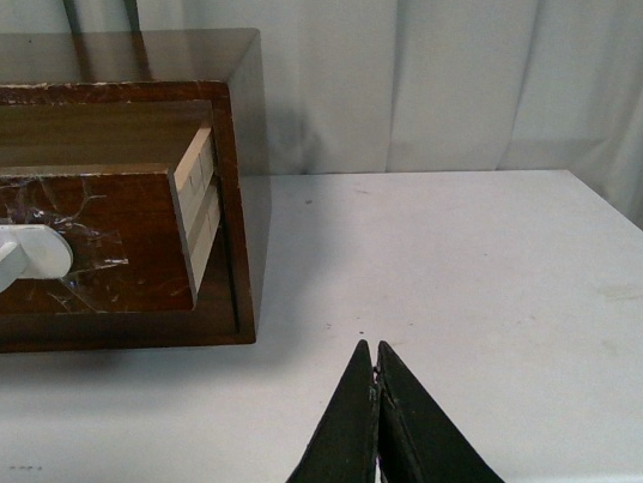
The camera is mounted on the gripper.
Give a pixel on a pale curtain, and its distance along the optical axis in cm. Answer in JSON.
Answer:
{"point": [475, 58], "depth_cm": 58.2}
